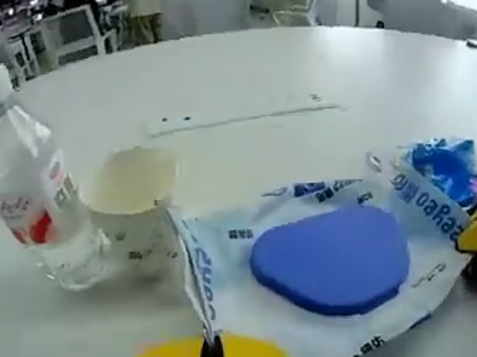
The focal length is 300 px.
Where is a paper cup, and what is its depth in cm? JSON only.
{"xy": [127, 192], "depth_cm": 18.7}
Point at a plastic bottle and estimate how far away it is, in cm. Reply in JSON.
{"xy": [20, 169], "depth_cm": 15.0}
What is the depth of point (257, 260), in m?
0.166
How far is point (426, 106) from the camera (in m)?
0.394
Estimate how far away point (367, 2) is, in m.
2.089
